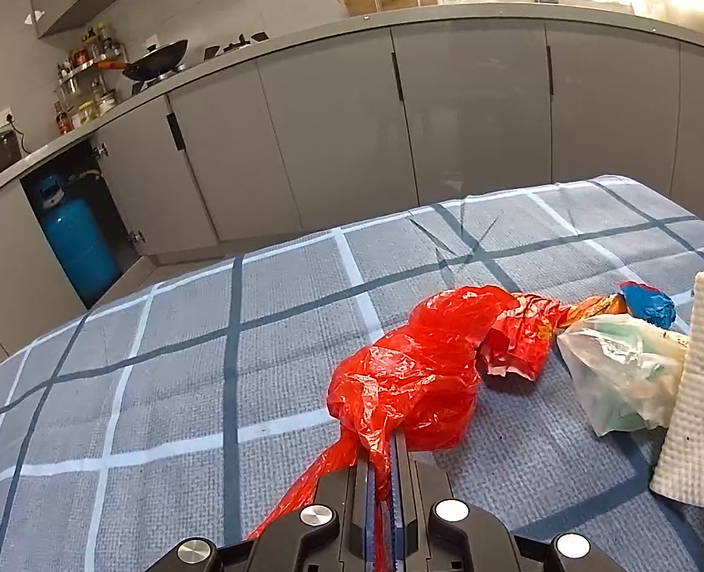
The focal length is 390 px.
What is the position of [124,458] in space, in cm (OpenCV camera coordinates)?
(-15.6, 11.0, 21.4)

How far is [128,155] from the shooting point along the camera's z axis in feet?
4.525

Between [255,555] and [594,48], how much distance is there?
1226 mm

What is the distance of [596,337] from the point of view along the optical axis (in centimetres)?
15.3

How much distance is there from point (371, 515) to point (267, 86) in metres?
1.286

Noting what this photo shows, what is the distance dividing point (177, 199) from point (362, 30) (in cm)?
95.9

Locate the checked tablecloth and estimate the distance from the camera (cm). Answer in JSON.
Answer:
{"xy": [157, 367], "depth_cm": 28.8}

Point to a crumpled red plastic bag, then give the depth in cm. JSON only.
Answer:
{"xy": [424, 373], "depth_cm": 12.0}

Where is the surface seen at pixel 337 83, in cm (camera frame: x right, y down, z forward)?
(-5.1, -61.3, 107.3)

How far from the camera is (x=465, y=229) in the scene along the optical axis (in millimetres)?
347

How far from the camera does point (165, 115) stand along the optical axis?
1242 mm

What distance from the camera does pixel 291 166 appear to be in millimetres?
1282

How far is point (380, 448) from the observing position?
97 millimetres

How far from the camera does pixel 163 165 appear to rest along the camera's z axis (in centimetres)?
137.9

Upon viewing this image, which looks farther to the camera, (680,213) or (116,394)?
(680,213)

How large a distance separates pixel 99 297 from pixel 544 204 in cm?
175.3

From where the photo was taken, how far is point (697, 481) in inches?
4.23

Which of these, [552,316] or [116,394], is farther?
[116,394]
